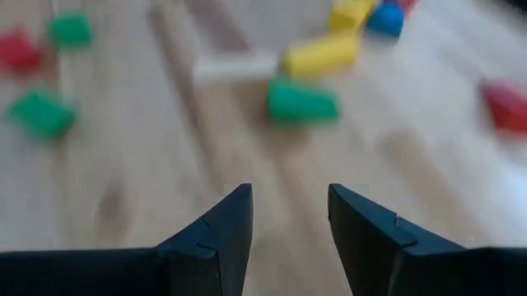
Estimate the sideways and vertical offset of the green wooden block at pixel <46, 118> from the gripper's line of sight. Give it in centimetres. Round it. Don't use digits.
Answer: Seventeen centimetres left / one centimetre up
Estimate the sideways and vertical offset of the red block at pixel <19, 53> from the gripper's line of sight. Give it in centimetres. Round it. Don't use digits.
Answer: Twenty-two centimetres left / five centimetres up
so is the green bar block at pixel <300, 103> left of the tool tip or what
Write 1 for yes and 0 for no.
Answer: 0
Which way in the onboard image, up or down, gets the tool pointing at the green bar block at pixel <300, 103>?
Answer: Up
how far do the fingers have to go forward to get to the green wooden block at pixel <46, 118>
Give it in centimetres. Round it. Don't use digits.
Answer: Nine centimetres
